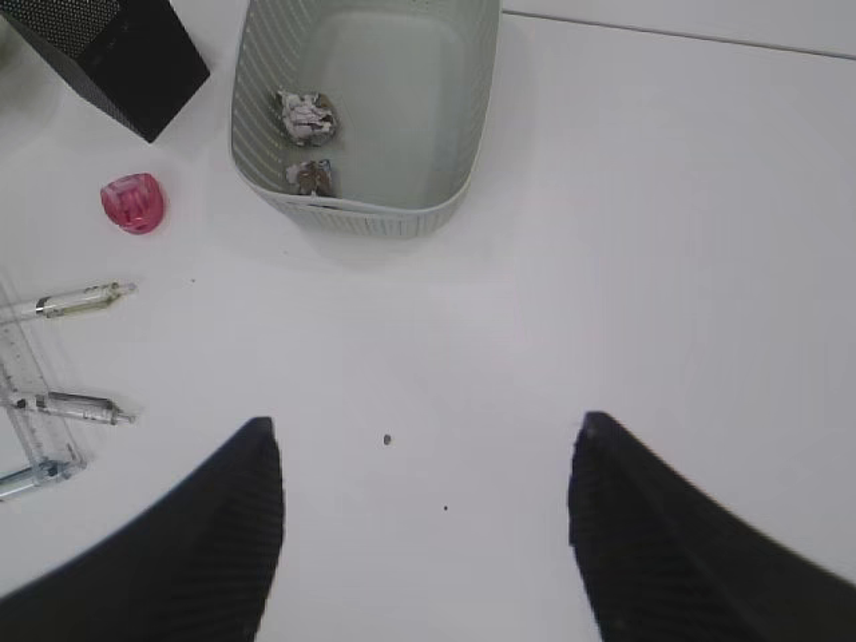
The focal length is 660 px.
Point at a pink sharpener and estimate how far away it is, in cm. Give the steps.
Pixel: (131, 199)
Edges: (122, 177), (149, 231)
Size in the image = √((149 - 122)² + (231 - 177)²) = 60 px
Actual size ≈ 4.2 cm
Distance from the camera = focal length × actual size / size in the image = 660 × 4.2 / 60 = 46.2 cm
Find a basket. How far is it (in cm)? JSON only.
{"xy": [403, 67], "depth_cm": 50.2}
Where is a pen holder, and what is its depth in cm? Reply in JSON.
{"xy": [126, 54], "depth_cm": 41.6}
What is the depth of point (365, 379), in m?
0.451
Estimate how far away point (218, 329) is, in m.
0.459
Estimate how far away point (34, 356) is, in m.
0.453
